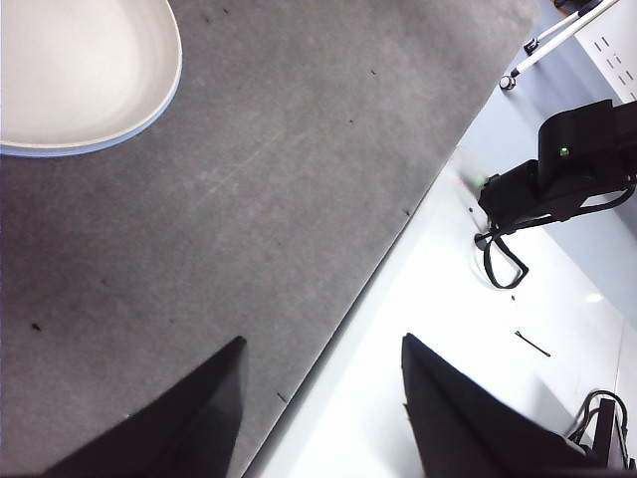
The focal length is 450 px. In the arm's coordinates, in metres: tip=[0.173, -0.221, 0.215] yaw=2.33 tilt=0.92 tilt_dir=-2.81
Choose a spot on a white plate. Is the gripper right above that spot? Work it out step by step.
White plate: at (80, 70)
Going straight down, the gripper lands at: (174, 411)
Error right in the picture ≈ -0.097 m
Error up in the picture ≈ 0.200 m
Picture right, in the arm's axes = (cos(yaw), sin(yaw)) = (cos(2.33), sin(2.33)) = (-0.688, 0.725)
Picture up, in the arm's axes = (-sin(yaw), cos(yaw)) = (-0.725, -0.688)
Move = error right × picture right + error up × picture up = -0.097 × (-0.688, 0.725) + 0.200 × (-0.725, -0.688) = (-0.078, -0.208) m
Goal = tip + move = (0.173, -0.221) + (-0.078, -0.208) = (0.095, -0.429) m
Distance to move = √((-0.078)² + (-0.208)²) = 0.222 m
Lined up (within 0.02 m)? 0.222 ≥ 0.02, so no
